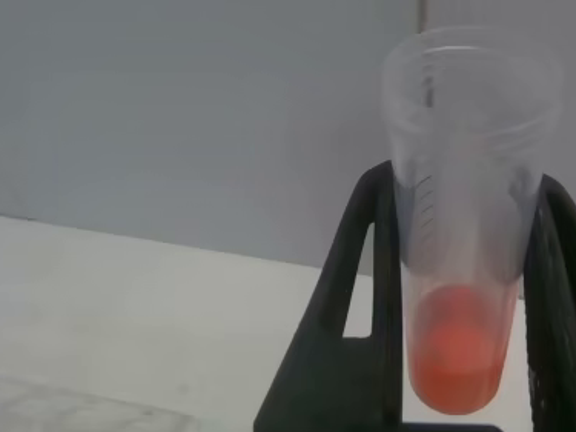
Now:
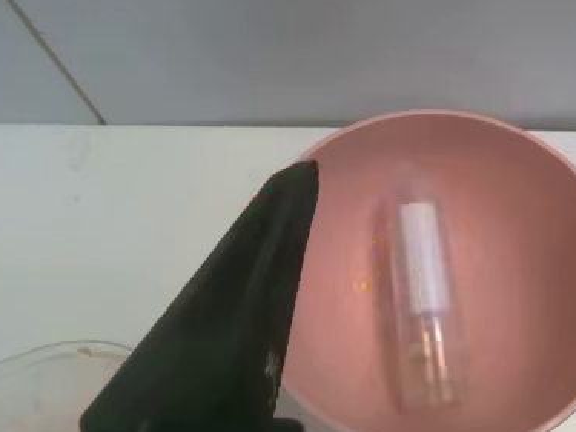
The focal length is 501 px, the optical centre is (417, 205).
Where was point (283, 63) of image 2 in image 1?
hidden
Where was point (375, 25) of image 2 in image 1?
out of view
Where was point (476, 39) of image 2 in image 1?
out of view
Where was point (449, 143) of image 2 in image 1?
out of view
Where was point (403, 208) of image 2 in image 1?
out of view
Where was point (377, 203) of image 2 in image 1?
out of view
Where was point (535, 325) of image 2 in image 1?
out of view
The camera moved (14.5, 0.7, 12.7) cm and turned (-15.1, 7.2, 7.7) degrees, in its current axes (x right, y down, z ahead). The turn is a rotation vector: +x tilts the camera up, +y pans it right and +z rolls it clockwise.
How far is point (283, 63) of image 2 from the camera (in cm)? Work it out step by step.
Match in image 1: hidden, so can't triangulate
Depth: about 28.2 cm
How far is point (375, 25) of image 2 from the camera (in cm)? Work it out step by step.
Match in image 1: out of view, so can't triangulate
Depth: about 26.1 cm
